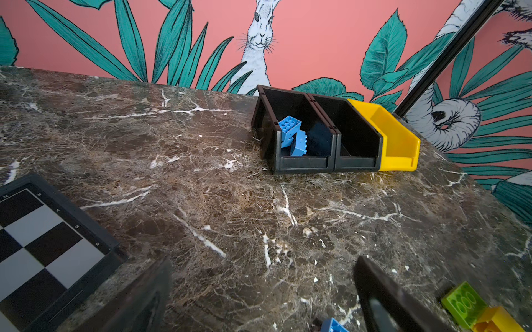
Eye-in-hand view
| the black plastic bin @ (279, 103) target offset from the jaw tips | 5cm right, then 1cm up, then 36cm forward |
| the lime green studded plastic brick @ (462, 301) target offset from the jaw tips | 28cm right, then 19cm down, then 9cm forward |
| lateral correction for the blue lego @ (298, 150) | right |
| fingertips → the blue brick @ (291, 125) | 31cm |
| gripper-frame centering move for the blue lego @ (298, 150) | 8cm right, then 6cm down |
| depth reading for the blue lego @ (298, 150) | 36cm |
